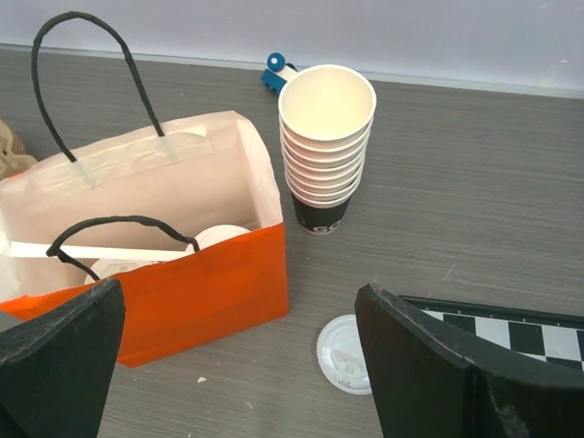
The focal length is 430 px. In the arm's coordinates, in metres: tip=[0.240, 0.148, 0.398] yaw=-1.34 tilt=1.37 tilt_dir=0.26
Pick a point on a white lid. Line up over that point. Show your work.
White lid: pixel (340, 358)
Going straight down, the gripper lands at: (286, 415)
Error right in the picture ≈ 0.065 m
Error up in the picture ≈ 0.060 m
Picture right, in the arm's axes = (cos(yaw), sin(yaw)) = (cos(-1.34), sin(-1.34)) = (0.229, -0.973)
Picture up, in the arm's axes = (-sin(yaw), cos(yaw)) = (0.973, 0.229)
Move = error right × picture right + error up × picture up = 0.065 × (0.229, -0.973) + 0.060 × (0.973, 0.229) = (0.073, -0.050) m
Goal = tip + move = (0.240, 0.148) + (0.073, -0.050) = (0.313, 0.098) m
Distance to move = √(0.073² + (-0.050)²) = 0.088 m
Lined up before moving (within 0.02 m)? 0.088 ≥ 0.02, so no
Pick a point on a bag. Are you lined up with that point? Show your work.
Bag: pixel (181, 172)
Going straight down, the gripper lands at: (286, 415)
Error right in the picture ≈ -0.081 m
Error up in the picture ≈ 0.190 m
Picture right, in the arm's axes = (cos(yaw), sin(yaw)) = (cos(-1.34), sin(-1.34)) = (0.229, -0.973)
Picture up, in the arm's axes = (-sin(yaw), cos(yaw)) = (0.973, 0.229)
Move = error right × picture right + error up × picture up = -0.081 × (0.229, -0.973) + 0.190 × (0.973, 0.229) = (0.166, 0.122) m
Goal = tip + move = (0.240, 0.148) + (0.166, 0.122) = (0.406, 0.270) m
Distance to move = √(0.166² + 0.122²) = 0.206 m
Lined up (within 0.02 m)? 0.206 ≥ 0.02, so no
